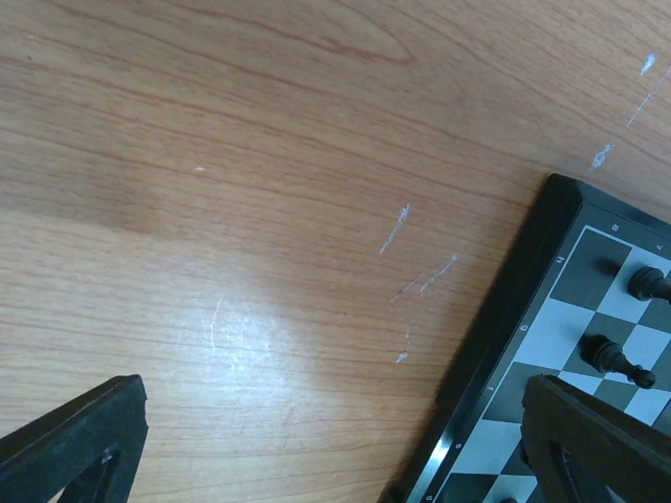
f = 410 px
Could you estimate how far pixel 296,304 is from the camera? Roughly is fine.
15 cm
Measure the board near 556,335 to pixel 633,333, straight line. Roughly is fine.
5 cm
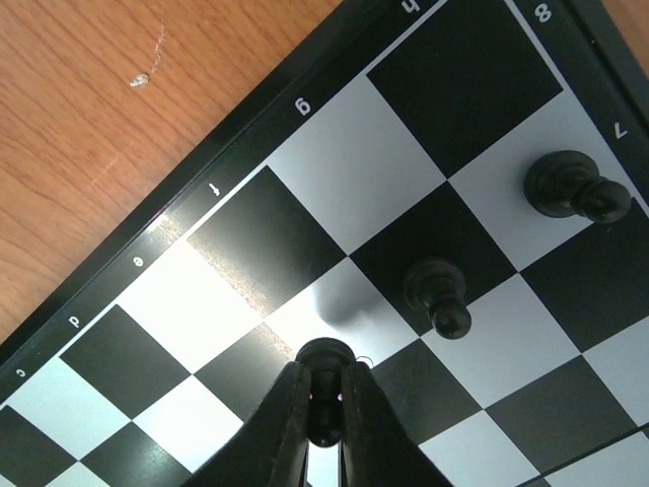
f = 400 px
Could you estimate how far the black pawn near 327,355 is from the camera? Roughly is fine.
9 cm
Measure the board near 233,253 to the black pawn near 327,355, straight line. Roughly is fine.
4 cm
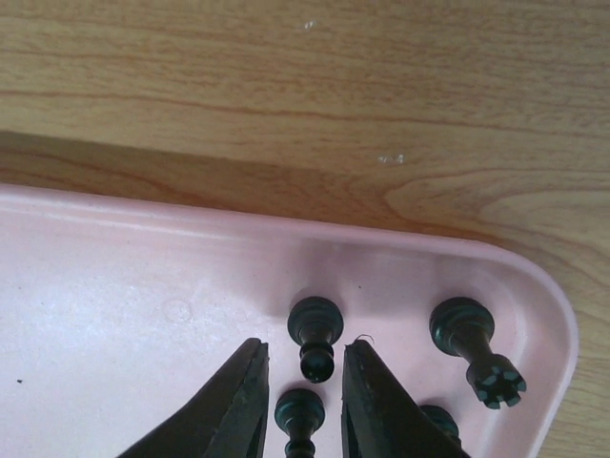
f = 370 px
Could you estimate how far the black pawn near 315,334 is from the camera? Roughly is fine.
10 cm
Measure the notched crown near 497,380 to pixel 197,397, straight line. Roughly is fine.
7 cm
